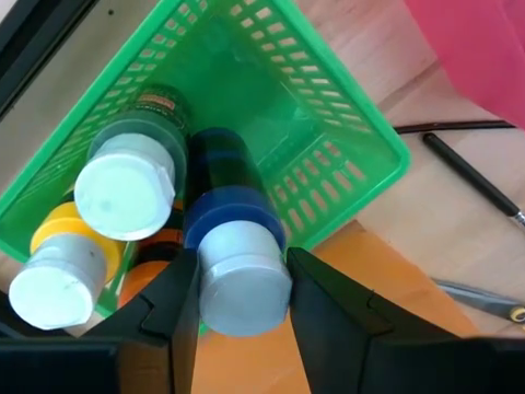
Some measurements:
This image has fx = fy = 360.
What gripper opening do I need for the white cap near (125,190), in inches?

1.1 inches

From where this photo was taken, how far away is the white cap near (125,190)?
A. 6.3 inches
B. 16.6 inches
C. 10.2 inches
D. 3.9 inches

D

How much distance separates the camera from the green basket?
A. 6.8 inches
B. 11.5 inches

A

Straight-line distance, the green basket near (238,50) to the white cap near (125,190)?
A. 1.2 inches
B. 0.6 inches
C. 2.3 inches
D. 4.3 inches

D

